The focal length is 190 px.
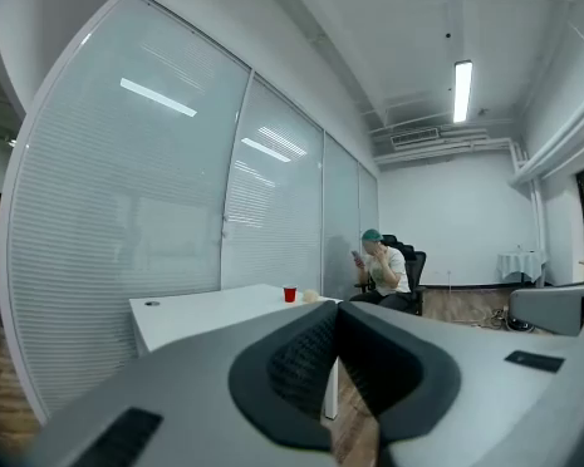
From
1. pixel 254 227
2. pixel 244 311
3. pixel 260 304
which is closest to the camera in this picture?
pixel 244 311

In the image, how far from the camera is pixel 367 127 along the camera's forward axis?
3.143m

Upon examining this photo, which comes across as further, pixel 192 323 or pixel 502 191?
pixel 502 191

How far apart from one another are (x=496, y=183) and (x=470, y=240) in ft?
3.976

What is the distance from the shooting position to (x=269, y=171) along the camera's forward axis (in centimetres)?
138.0

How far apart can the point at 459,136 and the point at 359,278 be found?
3.238m

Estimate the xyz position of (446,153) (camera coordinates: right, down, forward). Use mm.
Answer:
(2841, -1436, 2552)

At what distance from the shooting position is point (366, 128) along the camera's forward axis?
310.6cm

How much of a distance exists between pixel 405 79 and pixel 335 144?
1.551 m

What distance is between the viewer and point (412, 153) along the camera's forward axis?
9.471 ft

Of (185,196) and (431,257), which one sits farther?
(431,257)

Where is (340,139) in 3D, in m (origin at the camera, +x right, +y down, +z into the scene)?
(0.629, -1.258, 2.268)

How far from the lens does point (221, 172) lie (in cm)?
110.2

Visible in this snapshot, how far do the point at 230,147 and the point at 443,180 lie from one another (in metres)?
3.745

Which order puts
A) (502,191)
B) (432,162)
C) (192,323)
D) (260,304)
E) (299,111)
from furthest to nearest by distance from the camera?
(432,162) → (502,191) → (299,111) → (260,304) → (192,323)

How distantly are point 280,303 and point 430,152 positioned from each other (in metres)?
3.645

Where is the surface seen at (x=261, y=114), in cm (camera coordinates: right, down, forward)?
(-26.3, -89.1, 128.7)

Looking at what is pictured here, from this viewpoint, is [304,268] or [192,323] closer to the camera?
[192,323]

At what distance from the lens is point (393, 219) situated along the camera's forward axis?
341.1 cm

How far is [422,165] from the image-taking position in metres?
3.089

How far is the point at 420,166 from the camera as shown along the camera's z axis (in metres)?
3.124

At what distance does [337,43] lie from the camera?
1506mm

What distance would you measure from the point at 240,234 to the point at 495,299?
11.127ft
